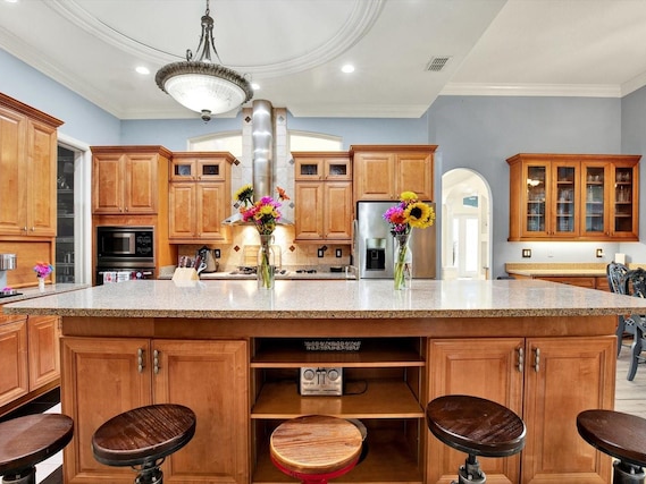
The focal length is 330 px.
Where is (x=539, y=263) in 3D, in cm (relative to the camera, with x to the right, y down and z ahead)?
(324, 32, 491)

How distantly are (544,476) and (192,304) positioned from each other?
1903mm

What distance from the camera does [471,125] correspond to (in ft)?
16.1

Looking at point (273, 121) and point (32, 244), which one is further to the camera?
point (273, 121)

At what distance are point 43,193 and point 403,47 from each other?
363 cm

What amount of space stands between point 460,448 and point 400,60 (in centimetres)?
342

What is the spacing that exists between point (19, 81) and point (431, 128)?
484 cm

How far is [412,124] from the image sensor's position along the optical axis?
15.1 ft

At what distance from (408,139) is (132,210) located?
3.73 metres

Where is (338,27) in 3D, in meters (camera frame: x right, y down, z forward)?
(0.14, -1.94, 3.00)

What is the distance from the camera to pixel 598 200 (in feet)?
15.3

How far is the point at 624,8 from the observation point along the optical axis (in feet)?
10.7

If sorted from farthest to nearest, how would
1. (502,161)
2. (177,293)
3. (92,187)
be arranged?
1. (502,161)
2. (92,187)
3. (177,293)

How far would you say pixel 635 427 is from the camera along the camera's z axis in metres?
1.22

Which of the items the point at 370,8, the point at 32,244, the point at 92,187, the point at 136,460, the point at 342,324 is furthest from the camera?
the point at 92,187

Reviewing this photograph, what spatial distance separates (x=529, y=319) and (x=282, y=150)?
3851mm

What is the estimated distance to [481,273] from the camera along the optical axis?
19.3 feet

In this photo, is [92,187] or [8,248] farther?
[92,187]

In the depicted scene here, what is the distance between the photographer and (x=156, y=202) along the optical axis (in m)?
4.11

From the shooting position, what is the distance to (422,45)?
3096 millimetres

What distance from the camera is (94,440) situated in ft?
3.77

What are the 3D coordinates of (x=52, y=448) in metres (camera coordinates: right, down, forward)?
(-0.94, 0.72, 1.16)

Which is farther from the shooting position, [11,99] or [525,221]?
[525,221]
